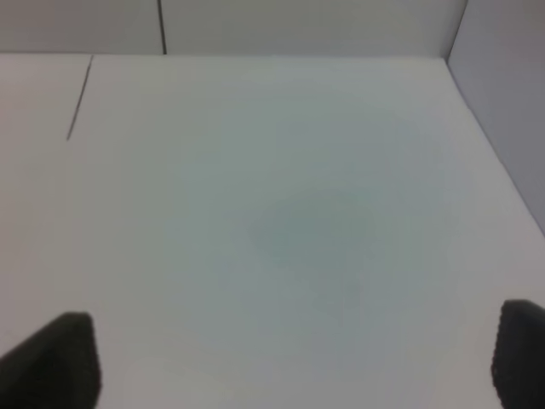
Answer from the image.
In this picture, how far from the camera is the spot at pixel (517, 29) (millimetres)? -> 567
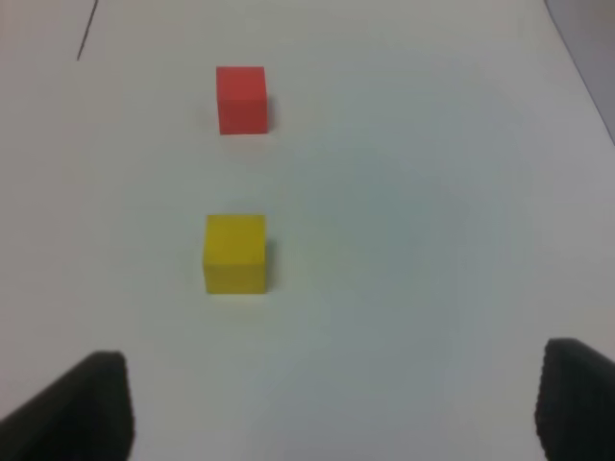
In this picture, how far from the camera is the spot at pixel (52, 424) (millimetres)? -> 89
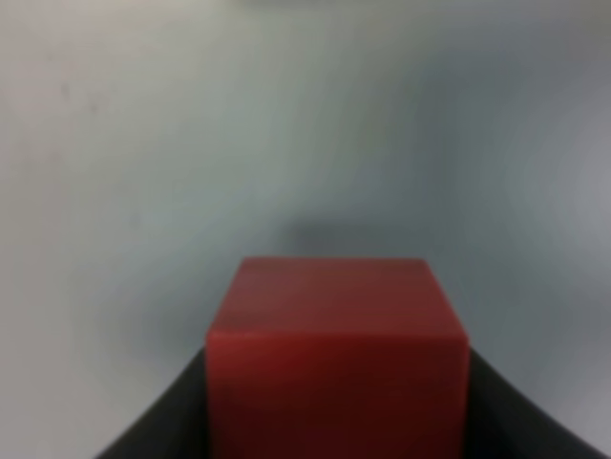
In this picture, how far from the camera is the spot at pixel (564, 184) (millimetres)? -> 166
